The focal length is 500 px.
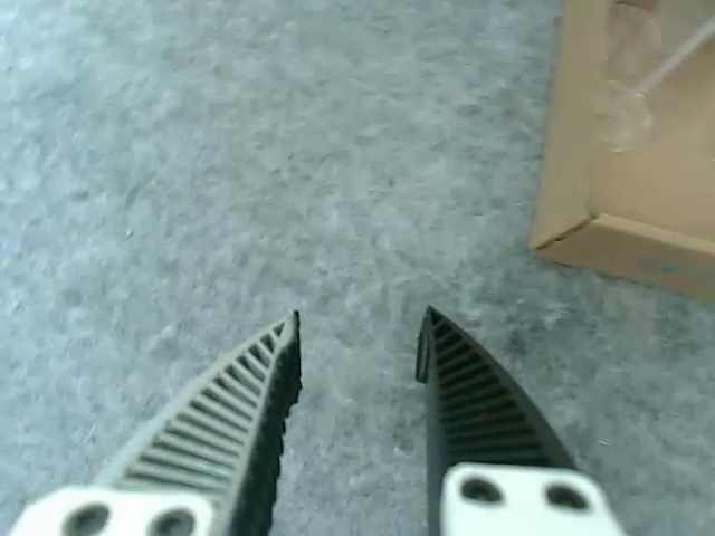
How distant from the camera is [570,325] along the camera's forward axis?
8.95 inches

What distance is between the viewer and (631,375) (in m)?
0.222

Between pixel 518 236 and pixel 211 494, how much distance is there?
0.195 metres

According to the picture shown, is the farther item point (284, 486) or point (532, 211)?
point (532, 211)

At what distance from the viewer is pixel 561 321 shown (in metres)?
0.228

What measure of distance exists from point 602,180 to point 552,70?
0.216 ft

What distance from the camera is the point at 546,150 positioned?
0.250 metres

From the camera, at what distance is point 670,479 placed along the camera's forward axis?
21.2 cm

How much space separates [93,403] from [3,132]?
0.466ft

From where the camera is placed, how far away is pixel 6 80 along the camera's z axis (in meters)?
0.255

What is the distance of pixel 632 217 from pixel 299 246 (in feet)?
0.523

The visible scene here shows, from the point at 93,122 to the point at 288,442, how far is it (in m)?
0.181

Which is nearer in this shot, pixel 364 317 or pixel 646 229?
pixel 646 229

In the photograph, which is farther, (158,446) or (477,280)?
(477,280)

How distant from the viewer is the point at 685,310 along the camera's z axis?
0.753 ft

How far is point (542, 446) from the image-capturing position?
0.088m

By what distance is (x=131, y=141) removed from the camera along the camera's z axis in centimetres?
24.7

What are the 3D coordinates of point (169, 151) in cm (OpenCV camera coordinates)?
(-9.1, -5.7, 24.6)

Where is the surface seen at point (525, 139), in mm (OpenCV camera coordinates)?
(85, -65, 253)

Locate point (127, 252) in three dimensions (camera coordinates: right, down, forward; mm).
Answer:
(-104, -7, 231)

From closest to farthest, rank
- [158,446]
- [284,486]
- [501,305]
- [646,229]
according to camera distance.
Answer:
1. [158,446]
2. [646,229]
3. [284,486]
4. [501,305]

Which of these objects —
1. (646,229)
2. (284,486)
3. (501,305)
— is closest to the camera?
(646,229)

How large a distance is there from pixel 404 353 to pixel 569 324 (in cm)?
7.6
